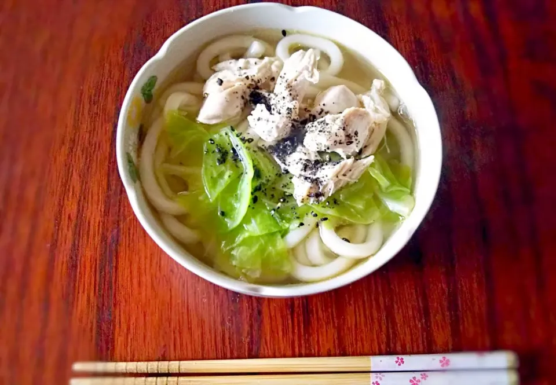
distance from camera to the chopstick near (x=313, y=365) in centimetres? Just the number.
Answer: 39.7
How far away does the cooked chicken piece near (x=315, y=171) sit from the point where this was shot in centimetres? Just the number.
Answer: 40.2
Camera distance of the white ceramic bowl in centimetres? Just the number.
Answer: 43.5
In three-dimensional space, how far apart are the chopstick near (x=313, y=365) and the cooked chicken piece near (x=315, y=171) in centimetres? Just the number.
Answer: 9.7
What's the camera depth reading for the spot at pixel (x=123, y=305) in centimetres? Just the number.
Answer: 41.3
